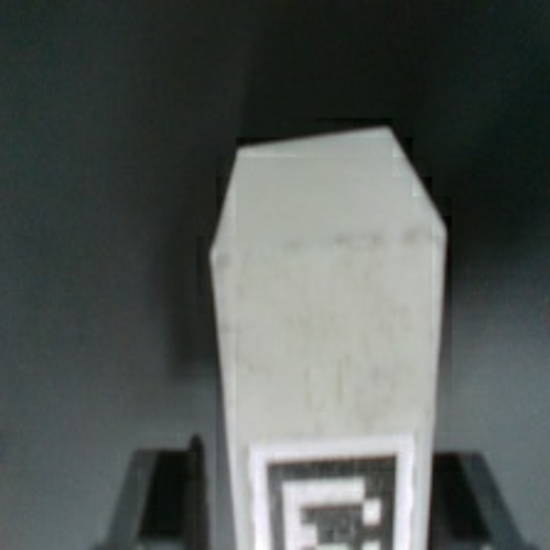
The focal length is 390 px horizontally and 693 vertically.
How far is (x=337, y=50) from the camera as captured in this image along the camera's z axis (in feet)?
0.246

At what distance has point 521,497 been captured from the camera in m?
0.100

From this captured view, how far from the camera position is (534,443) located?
0.313 feet

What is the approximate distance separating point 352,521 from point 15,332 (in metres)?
0.079

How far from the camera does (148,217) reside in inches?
3.26

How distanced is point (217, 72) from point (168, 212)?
0.065 ft

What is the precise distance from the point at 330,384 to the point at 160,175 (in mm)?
43

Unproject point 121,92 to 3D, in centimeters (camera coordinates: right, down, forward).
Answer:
(-3.1, -2.0, 7.7)

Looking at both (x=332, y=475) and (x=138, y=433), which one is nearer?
(x=332, y=475)

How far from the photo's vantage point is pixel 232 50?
7.5 centimetres

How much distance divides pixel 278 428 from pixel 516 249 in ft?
0.189

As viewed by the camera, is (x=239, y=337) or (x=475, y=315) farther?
(x=475, y=315)

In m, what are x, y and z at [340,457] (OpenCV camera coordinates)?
(0.010, 0.018, 0.066)

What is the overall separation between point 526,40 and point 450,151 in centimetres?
1.7

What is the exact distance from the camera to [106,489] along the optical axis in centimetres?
10.0

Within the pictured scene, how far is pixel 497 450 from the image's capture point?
96 mm

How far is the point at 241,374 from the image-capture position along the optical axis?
0.204 ft

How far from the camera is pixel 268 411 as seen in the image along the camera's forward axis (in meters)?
0.062

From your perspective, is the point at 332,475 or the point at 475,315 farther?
the point at 475,315

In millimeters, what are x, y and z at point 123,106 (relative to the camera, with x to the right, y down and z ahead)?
(-31, -18, 77)

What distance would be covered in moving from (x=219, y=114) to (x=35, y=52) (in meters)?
0.036
